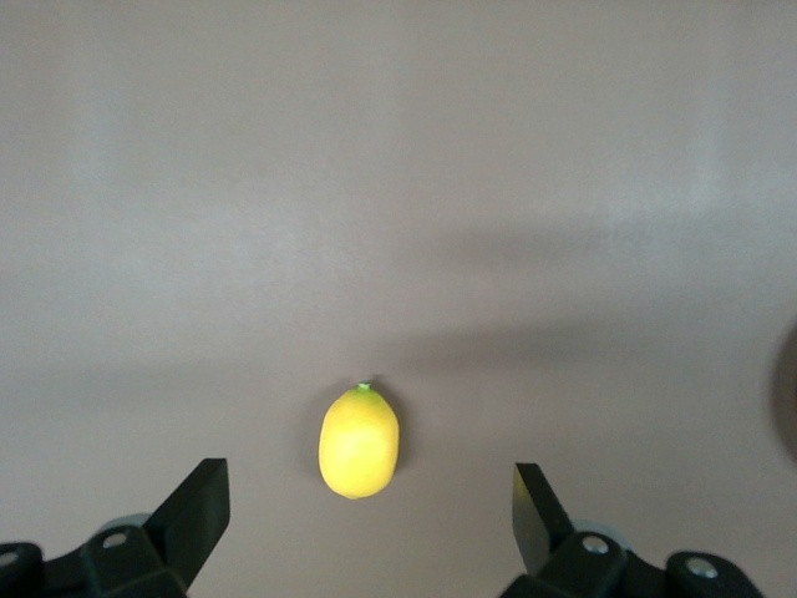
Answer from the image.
What does the lemon near (358, 445) measure lengthwise?
~84 mm

The lemon near (358, 445) — how wide is it in reality?
~59 mm

Give me the range from the camera to the lemon near (358, 445).
~350 mm

